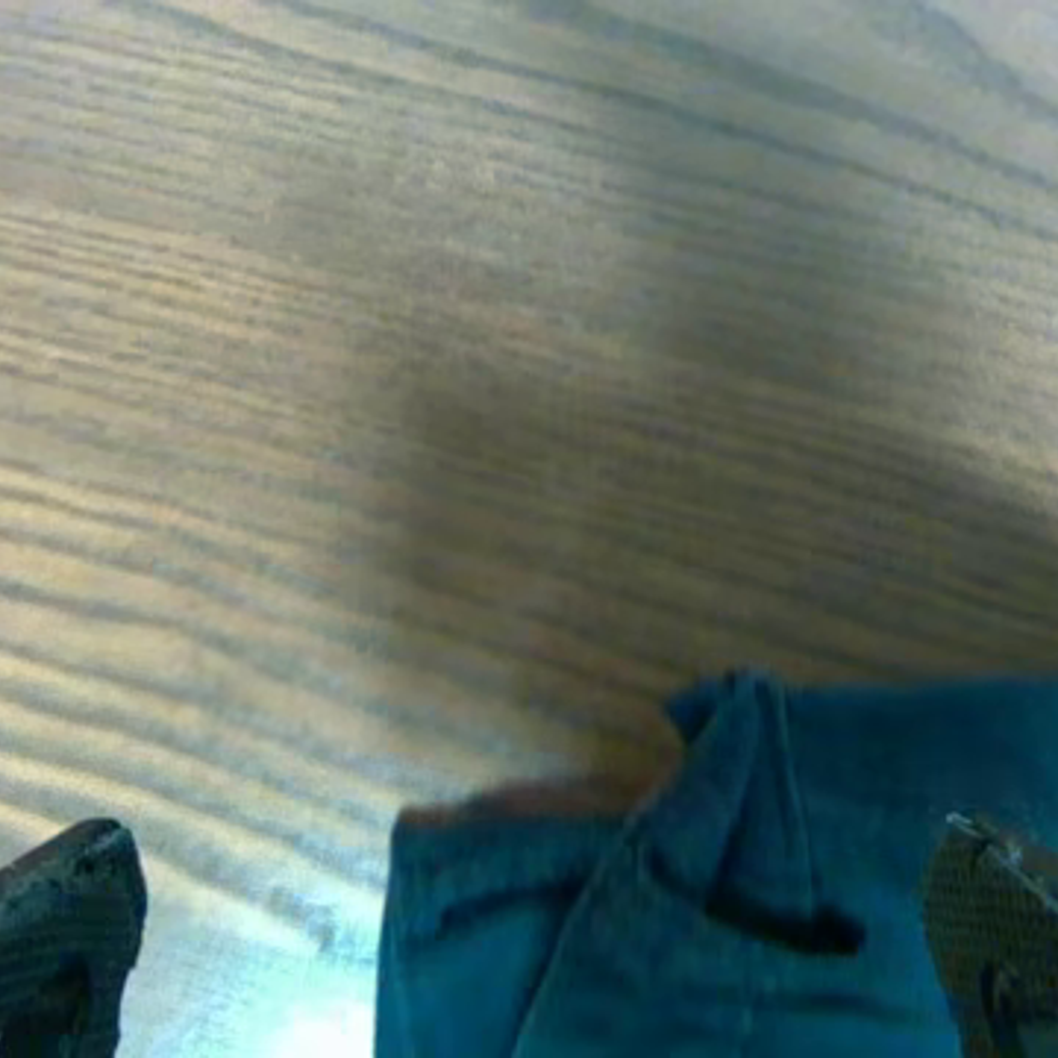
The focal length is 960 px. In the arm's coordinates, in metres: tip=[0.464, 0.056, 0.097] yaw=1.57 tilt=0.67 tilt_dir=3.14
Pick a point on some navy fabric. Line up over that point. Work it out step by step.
Navy fabric: pixel (695, 927)
Where the gripper would land: (527, 804)
Gap right in the image ~ 0.033 m
Gap up in the image ~ -0.023 m
Image right, in the arm's axes = (cos(yaw), sin(yaw)) = (cos(1.57), sin(1.57)) = (0.001, 1.000)
Image up, in the arm's axes = (-sin(yaw), cos(yaw)) = (-1.000, 0.001)
Move = gap right * image right + gap up * image up = 0.033 * (0.001, 1.000) + (-0.023) * (-1.000, 0.001) = (0.023, 0.033) m
Goal = tip + move = (0.464, 0.056) + (0.023, 0.033) = (0.487, 0.089) m
Distance to move = sqrt(0.023**2 + 0.033**2) = 0.040 m
Lined up to begin with (within 0.02 m)? 0.040 >= 0.02, so no
